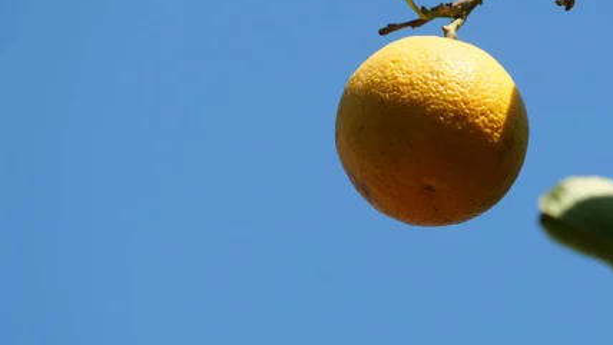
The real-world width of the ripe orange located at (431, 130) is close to 75 mm.
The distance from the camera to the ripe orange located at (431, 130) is 646 mm.
